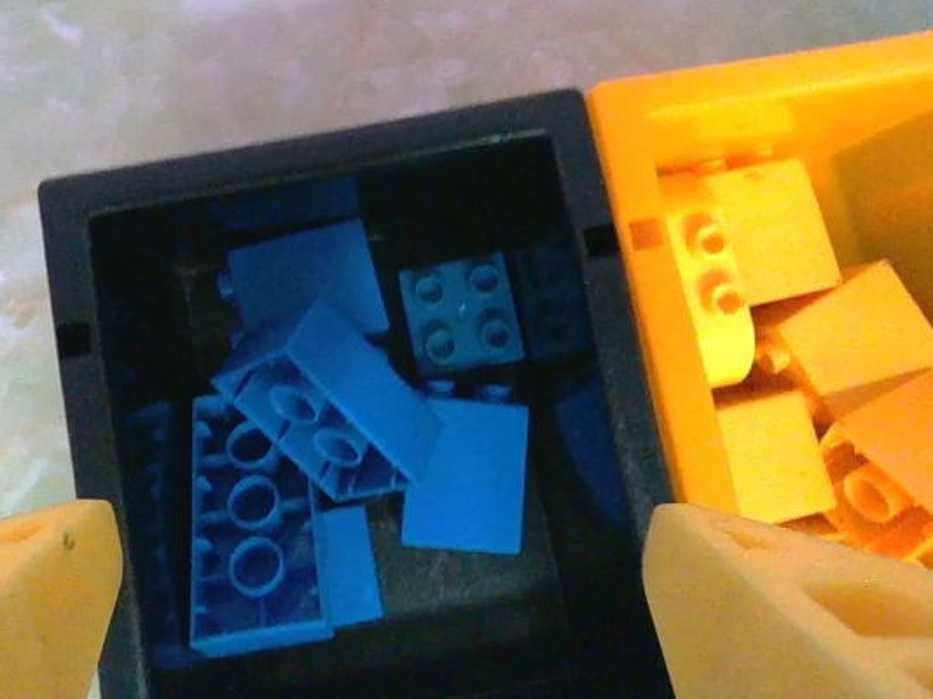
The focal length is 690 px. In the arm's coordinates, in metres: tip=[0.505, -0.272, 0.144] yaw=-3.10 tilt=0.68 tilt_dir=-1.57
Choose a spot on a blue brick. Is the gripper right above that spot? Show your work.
Blue brick: pixel (306, 376)
Going straight down, the gripper lands at: (371, 454)
Gap right in the image: about -0.015 m
Gap up in the image: about 0.018 m
Image right, in the arm's axes = (cos(yaw), sin(yaw)) = (cos(-3.10), sin(-3.10)) = (-0.999, -0.042)
Image up, in the arm's axes = (-sin(yaw), cos(yaw)) = (0.042, -0.999)
Move = gap right * image right + gap up * image up = -0.015 * (-0.999, -0.042) + 0.018 * (0.042, -0.999) = (0.016, -0.017) m
Goal = tip + move = (0.505, -0.272) + (0.016, -0.017) = (0.521, -0.289) m
Distance to move = sqrt(0.016^2 + (-0.017)^2) = 0.023 m
Lined up (within 0.02 m)? 0.023 >= 0.02, so no
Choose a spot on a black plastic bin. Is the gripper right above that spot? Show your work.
Black plastic bin: pixel (542, 621)
Going straight down, the gripper lands at: (371, 454)
Gap right in the image: about 0.054 m
Gap up in the image: about -0.053 m
Image right, in the arm's axes = (cos(yaw), sin(yaw)) = (cos(-3.10), sin(-3.10)) = (-0.999, -0.042)
Image up, in the arm's axes = (-sin(yaw), cos(yaw)) = (0.042, -0.999)
Move = gap right * image right + gap up * image up = 0.054 * (-0.999, -0.042) + (-0.053) * (0.042, -0.999) = (-0.056, 0.051) m
Goal = tip + move = (0.505, -0.272) + (-0.056, 0.051) = (0.449, -0.221) m
Distance to move = sqrt((-0.056)^2 + 0.051^2) = 0.076 m
Lined up (within 0.02 m)? 0.076 >= 0.02, so no
